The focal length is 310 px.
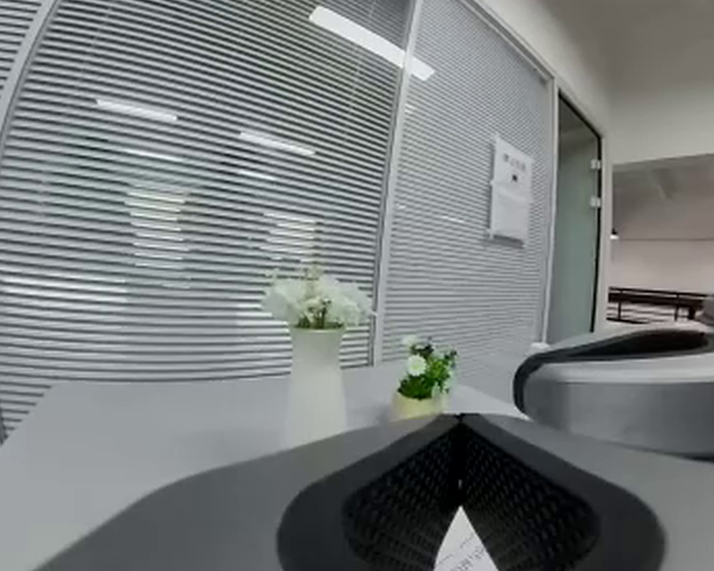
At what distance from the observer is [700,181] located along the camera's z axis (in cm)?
201.1

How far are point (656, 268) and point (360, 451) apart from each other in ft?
17.04

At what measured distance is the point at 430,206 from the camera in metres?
1.14

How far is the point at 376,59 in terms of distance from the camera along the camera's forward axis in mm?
964

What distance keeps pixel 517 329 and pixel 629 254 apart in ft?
12.59

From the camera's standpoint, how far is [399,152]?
103.7 centimetres

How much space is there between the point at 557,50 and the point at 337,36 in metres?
1.67

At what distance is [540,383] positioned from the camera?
9.1 centimetres

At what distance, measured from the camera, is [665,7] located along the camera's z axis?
3.791 feet

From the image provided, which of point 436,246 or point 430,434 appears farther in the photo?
point 436,246

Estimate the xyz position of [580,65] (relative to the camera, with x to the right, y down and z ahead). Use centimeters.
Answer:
(158.7, -170.8, 161.1)

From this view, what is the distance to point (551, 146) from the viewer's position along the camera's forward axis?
4.976 feet

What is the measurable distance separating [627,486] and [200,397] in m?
0.85

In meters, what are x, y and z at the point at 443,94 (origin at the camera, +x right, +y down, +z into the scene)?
(0.314, -0.789, 1.113)

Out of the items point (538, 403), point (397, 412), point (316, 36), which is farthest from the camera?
point (316, 36)

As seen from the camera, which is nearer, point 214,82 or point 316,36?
point 214,82

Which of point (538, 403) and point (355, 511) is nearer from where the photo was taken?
point (355, 511)

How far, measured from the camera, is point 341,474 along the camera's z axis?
7.5cm

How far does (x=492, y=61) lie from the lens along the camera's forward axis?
1228mm

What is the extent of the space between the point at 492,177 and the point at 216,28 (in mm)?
1196

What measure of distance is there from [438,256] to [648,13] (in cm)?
308.3

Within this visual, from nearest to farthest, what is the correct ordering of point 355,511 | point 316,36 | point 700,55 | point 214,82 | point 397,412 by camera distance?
point 355,511, point 397,412, point 214,82, point 316,36, point 700,55

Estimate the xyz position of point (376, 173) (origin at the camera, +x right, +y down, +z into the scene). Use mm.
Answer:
(55, -377, 1024)
